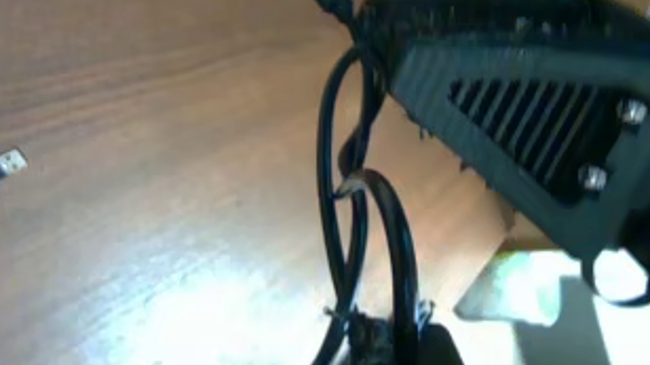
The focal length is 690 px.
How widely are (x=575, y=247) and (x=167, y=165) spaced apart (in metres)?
0.410

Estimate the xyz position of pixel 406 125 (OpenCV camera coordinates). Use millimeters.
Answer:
(102, -71, 844)

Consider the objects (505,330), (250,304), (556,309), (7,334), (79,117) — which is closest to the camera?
(7,334)

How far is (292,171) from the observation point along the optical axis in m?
0.666

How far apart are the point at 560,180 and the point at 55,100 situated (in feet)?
1.279

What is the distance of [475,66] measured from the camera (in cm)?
16.7

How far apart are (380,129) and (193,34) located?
28.4cm

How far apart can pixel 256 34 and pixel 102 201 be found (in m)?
0.226

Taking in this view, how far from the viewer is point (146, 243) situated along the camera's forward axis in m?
0.529

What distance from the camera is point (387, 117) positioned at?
2.654ft

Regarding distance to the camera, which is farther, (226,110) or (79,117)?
(226,110)

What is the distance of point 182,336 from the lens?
545mm

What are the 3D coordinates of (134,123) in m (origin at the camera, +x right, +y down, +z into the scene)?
(-0.139, -0.045, 0.528)

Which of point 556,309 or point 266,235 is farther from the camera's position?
point 556,309

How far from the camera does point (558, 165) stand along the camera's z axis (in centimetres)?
18.0

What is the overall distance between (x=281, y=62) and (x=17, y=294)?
319mm

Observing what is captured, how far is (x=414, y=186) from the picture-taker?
0.840 metres

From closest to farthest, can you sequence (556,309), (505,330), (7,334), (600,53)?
(600,53) < (7,334) < (556,309) < (505,330)

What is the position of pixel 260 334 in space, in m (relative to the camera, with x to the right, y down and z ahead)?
(-0.052, 0.127, 0.609)

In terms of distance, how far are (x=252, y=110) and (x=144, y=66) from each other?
0.117 metres

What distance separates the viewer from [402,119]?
83.6 centimetres

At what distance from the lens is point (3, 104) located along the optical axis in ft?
1.488

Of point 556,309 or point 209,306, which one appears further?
point 556,309
